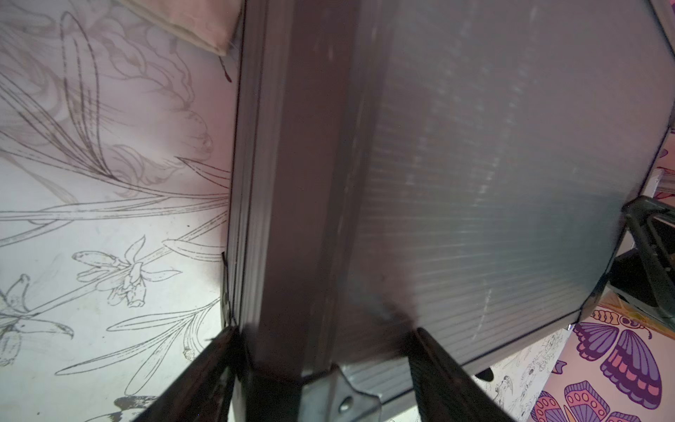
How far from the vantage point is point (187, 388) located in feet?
0.200

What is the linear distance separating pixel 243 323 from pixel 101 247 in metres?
0.098

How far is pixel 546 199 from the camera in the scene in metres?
0.107

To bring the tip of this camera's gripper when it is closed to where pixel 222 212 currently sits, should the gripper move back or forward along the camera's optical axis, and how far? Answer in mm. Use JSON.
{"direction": "forward", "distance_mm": 46}

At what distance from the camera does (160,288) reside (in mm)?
136

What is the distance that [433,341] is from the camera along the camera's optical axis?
8.6 cm

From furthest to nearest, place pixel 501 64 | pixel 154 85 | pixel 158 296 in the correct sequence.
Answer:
pixel 158 296, pixel 154 85, pixel 501 64

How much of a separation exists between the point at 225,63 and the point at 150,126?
0.047 m

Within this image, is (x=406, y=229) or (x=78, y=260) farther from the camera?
(x=78, y=260)

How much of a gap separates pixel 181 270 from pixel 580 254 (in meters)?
0.254

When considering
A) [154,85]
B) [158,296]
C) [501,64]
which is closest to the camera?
[501,64]

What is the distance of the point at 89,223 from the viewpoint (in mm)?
115

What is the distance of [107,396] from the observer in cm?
13.8

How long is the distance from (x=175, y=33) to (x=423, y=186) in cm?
12.8

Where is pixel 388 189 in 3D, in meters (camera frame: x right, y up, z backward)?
(0.017, 0.004, -0.064)

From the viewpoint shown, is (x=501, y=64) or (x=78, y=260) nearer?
(x=501, y=64)

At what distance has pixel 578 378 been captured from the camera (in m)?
0.603

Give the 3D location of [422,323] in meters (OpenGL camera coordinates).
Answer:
(0.036, -0.042, -0.090)

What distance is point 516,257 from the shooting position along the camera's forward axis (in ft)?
0.366

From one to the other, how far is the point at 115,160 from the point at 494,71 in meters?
0.157

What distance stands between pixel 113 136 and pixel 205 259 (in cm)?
7.4

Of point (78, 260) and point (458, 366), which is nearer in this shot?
point (458, 366)

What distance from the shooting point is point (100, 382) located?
0.442 feet

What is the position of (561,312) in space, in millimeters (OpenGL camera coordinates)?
(176, -73, -176)

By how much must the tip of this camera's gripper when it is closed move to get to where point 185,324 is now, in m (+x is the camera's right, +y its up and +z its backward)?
(-0.089, -0.018, -0.053)

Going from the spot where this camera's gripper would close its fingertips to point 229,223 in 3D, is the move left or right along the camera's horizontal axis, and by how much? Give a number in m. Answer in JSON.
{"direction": "left", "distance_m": 0.058}

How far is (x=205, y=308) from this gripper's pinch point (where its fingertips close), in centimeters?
9.6
